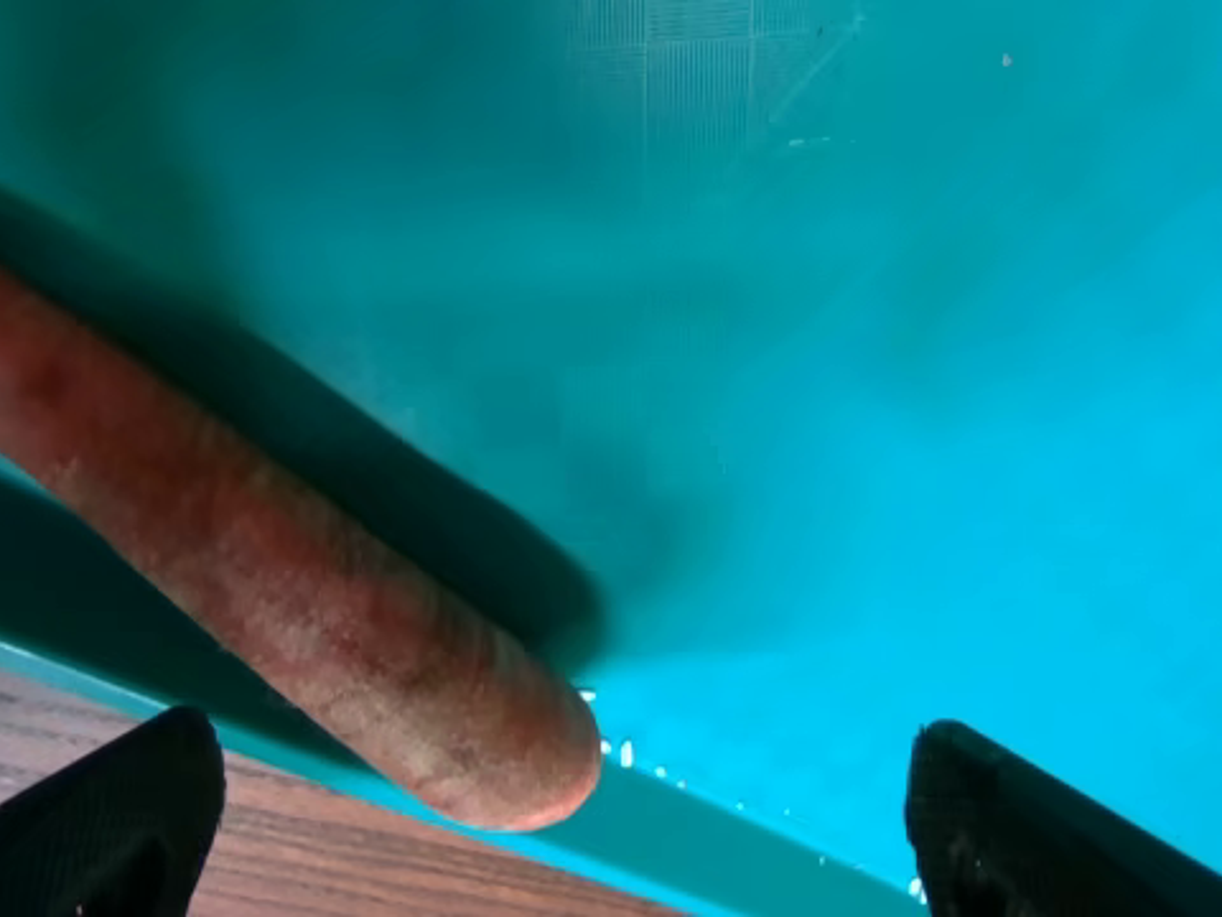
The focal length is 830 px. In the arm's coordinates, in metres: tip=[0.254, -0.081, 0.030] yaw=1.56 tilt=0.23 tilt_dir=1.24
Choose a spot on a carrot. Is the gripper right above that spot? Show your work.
Carrot: at (352, 632)
Spot straight below the gripper: (507, 550)
Offset right in the picture ≈ -0.023 m
Offset up in the picture ≈ 0.007 m (as if seen from straight overhead; perspective puts the point's pixel below the landing spot)
Picture right, in the arm's axes = (cos(yaw), sin(yaw)) = (cos(1.56), sin(1.56)) = (0.011, 1.000)
Picture up, in the arm's axes = (-sin(yaw), cos(yaw)) = (-1.000, 0.011)
Move = offset right × picture right + offset up × picture up = -0.023 × (0.011, 1.000) + 0.007 × (-1.000, 0.011) = (-0.007, -0.023) m
Goal = tip + move = (0.254, -0.081) + (-0.007, -0.023) = (0.247, -0.104) m
Length of the move = √((-0.007)² + (-0.023)²) = 0.024 m
Lined up (within 0.02 m)? 0.024 ≥ 0.02, so no
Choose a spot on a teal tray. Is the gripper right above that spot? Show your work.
Teal tray: at (805, 322)
Spot straight below the gripper: (507, 550)
Offset right in the picture ≈ 0.044 m
Offset up in the picture ≈ 0.034 m
Picture right, in the arm's axes = (cos(yaw), sin(yaw)) = (cos(1.56), sin(1.56)) = (0.011, 1.000)
Picture up, in the arm's axes = (-sin(yaw), cos(yaw)) = (-1.000, 0.011)
Move = offset right × picture right + offset up × picture up = 0.044 × (0.011, 1.000) + 0.034 × (-1.000, 0.011) = (-0.034, 0.044) m
Goal = tip + move = (0.254, -0.081) + (-0.034, 0.044) = (0.220, -0.037) m
Length of the move = √((-0.034)² + 0.044²) = 0.056 m
Lined up (within 0.02 m)? 0.056 ≥ 0.02, so no
